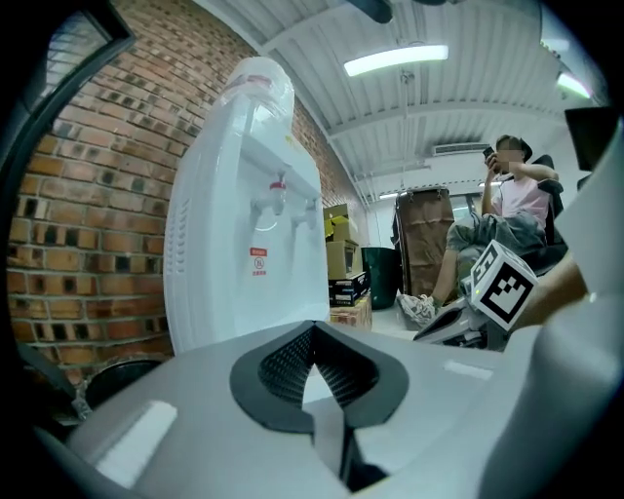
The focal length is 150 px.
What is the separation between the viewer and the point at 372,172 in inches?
131.53

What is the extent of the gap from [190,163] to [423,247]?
126.4 cm

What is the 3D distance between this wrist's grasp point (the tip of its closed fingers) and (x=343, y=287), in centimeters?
76.0

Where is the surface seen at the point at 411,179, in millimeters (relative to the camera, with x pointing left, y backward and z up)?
(-2845, -3480, 1950)

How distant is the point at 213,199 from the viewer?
13.2 cm

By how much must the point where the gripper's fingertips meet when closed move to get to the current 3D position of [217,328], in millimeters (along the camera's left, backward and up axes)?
(100, -9, -26)

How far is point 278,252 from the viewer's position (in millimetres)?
263

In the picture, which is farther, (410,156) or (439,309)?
(410,156)

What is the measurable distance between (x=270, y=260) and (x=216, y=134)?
213 millimetres

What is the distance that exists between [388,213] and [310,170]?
14.433 ft

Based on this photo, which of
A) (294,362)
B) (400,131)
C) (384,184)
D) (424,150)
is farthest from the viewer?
(384,184)

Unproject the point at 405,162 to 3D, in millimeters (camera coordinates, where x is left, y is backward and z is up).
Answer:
(-2199, -2829, 2031)

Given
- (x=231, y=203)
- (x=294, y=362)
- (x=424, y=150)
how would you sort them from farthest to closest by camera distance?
1. (x=424, y=150)
2. (x=231, y=203)
3. (x=294, y=362)

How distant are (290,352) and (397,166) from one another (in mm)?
4085

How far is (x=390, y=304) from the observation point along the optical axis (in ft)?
4.966

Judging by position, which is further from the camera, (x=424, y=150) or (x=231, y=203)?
(x=424, y=150)

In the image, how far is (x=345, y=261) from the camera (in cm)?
83.4

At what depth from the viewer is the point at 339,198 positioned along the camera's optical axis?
83.29 inches

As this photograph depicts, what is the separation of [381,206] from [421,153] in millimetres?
1832

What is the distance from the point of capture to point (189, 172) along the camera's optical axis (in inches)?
7.80

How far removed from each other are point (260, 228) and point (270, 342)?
0.627 ft

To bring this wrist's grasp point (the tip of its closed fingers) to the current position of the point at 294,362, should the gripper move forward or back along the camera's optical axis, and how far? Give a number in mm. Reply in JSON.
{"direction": "back", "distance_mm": 36}

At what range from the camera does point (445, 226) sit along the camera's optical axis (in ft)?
2.772

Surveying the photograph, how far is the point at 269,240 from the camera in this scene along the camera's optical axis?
0.246 metres

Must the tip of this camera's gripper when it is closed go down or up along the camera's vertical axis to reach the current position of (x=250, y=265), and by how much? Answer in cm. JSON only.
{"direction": "up", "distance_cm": 2.8}

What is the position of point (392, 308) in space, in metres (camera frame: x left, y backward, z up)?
(-0.913, -1.473, -0.680)

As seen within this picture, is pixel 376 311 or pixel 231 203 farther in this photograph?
pixel 376 311
